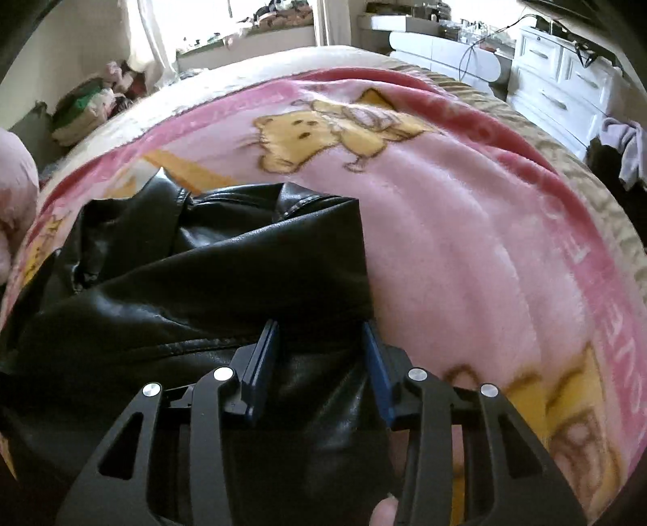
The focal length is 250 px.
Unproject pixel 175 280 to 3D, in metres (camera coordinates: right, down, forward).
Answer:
(-0.079, 0.008, 0.117)

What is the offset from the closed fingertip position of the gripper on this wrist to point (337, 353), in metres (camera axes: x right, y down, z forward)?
(0.006, 0.003, -0.022)

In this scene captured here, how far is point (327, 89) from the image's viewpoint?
0.347m

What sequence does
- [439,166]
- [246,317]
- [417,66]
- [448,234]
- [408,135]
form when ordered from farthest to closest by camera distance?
[417,66] > [408,135] > [439,166] > [448,234] > [246,317]

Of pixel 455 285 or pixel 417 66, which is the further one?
pixel 417 66

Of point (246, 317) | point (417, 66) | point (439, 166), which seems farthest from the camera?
point (417, 66)

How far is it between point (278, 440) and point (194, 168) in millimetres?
276

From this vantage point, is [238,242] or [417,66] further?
[417,66]

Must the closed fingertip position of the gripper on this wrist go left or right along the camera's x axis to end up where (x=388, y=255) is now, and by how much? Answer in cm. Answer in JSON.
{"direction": "right", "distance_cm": 3.9}

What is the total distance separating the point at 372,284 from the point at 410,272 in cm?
2.4

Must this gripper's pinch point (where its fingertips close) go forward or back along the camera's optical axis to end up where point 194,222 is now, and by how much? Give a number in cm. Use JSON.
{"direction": "forward", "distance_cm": 3.5}

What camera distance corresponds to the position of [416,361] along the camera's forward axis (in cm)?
10.9

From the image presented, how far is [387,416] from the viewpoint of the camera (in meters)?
0.062

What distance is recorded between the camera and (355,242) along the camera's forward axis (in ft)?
0.397

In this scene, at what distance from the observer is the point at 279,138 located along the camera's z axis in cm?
24.5

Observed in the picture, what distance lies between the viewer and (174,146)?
0.301 m

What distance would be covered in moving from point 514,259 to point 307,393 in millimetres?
149

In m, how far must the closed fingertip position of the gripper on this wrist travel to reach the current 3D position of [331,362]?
0.026

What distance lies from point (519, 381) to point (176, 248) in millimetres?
222

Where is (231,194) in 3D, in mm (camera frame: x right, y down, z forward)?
(-68, -54, 172)

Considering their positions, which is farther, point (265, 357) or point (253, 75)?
point (253, 75)

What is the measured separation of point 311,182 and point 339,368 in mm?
144

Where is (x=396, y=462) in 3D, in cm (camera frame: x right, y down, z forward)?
(3.3, 8.6, 8.0)

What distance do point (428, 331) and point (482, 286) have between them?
1.71 inches

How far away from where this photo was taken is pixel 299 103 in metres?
0.317

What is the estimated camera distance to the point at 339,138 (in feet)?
0.748

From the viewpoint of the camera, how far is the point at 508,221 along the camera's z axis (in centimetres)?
14.5
